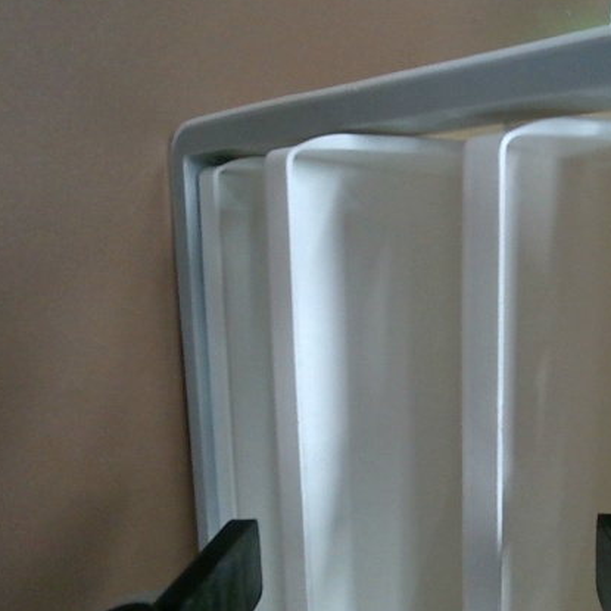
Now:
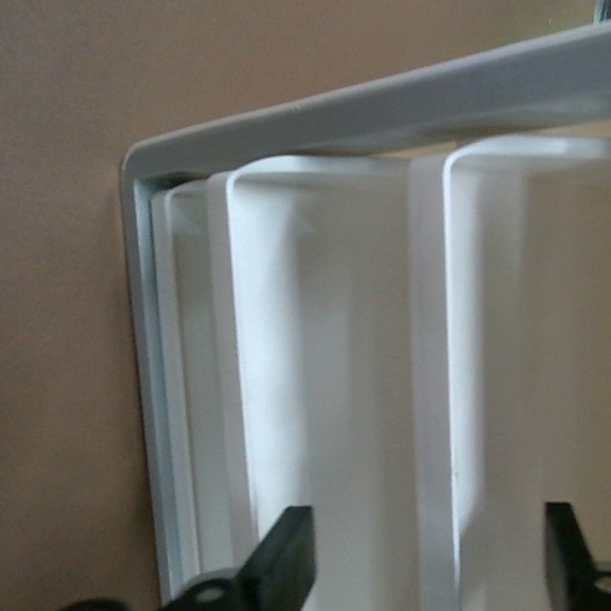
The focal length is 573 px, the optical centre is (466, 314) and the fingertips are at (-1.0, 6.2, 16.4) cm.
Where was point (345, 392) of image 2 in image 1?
[385, 362]
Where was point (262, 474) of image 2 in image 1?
[311, 450]
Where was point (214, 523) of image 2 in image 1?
[252, 496]
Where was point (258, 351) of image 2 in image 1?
[310, 327]
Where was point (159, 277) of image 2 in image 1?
[205, 255]
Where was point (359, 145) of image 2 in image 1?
[411, 125]
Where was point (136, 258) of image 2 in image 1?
[183, 235]
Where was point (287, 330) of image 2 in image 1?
[335, 302]
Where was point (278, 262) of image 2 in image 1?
[327, 239]
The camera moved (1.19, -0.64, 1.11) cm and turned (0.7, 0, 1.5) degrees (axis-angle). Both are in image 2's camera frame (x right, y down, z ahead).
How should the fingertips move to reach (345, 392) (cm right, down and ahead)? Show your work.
Match in image 1: (385, 362)
Lens distortion: small
Without the rotation = (385, 362) rotated by (-0.7, 0, -1.5) degrees = (386, 371)
Parallax in x = 386 - 345 = 41 px
Pixels from centre = 386 - 466 = -80 px
Depth = (focal length × move right - pixels from centre × move ahead) / parallax = (573 × 1.19 - (-80) × 1.11) / 41 = (681.87 - (-88.8)) / 41 = 770.67 / 41 = 18.8 cm
Right of the camera = (x - centre x) × depth / focal length = (345 - 466) × 18.8 / 573 = -4.0 cm
Down from the camera = (y - centre y) × depth / focal length = (392 - 314) × 18.8 / 573 = 2.6 cm
Offset = (right, down, depth) - fingertips = (-4.0, 2.6, 18.8) - (-1.0, 6.2, 16.4) = (-3.0, -3.6, 2.4) cm
Would the fingertips close on that exact spot? no
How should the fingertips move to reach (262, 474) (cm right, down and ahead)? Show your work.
Match in image 1: (311, 450)
Lens distortion: small
Without the rotation = (311, 450) rotated by (-0.7, 0, -1.5) degrees = (314, 461)
Parallax in x = 314 - 262 = 52 px
Pixels from centre = 314 - 466 = -152 px
Depth = (focal length × move right - pixels from centre × move ahead) / parallax = (573 × 1.19 - (-152) × 1.11) / 52 = (681.87 - (-168.72)) / 52 = 850.59 / 52 = 16.4 cm
Right of the camera = (x - centre x) × depth / focal length = (262 - 466) × 16.4 / 573 = -5.8 cm
Down from the camera = (y - centre y) × depth / focal length = (474 - 314) × 16.4 / 573 = 4.6 cm
Offset = (right, down, depth) - fingertips = (-5.8, 4.6, 16.4) - (-1.0, 6.2, 16.4) = (-4.8, -1.6, 0.0) cm
Would the fingertips close on that exact spot? maybe
